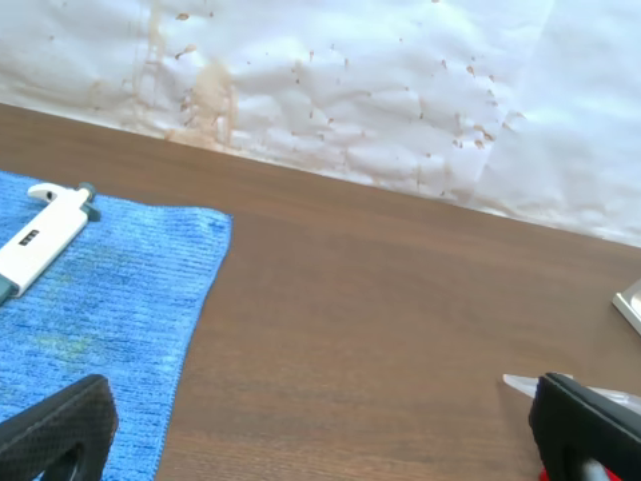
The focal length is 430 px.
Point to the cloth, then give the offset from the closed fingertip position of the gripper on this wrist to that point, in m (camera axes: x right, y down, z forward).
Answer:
(95, 333), offset (-0.152, 0.027, 0.194)

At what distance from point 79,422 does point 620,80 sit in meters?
0.692

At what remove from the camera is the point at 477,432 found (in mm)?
309

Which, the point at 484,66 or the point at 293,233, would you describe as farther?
the point at 484,66

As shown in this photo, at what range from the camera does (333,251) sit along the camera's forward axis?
0.453 metres

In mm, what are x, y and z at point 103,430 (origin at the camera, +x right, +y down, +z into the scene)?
(-49, 43, 95)

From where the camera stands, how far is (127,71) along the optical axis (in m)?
0.538

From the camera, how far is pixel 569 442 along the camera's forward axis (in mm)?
78

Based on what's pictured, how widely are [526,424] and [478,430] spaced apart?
0.148 ft

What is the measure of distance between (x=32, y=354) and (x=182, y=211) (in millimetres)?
196

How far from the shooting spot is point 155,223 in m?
0.410

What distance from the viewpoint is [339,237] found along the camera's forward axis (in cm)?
48.2

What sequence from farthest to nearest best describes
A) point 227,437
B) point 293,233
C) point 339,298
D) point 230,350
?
point 293,233 > point 339,298 > point 230,350 > point 227,437

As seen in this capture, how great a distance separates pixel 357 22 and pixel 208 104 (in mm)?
212

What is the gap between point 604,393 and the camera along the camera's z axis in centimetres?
37.4

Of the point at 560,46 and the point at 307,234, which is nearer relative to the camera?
the point at 307,234

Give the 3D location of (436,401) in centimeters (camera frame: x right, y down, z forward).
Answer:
(8.6, 12.0, 32.3)

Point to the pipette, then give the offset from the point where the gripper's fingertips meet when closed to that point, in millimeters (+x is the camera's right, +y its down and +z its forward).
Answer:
[22,261], offset (-211, -21, 205)

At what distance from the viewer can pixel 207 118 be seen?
0.570 meters
